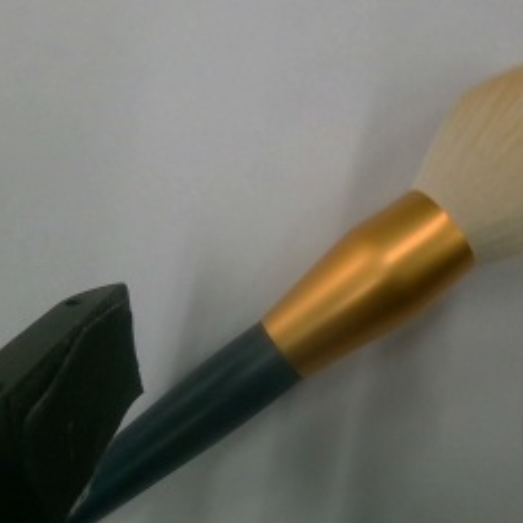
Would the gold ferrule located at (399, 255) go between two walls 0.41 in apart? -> Nope
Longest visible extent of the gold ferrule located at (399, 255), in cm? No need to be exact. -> 4 cm
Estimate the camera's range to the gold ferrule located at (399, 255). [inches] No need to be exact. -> 4 in
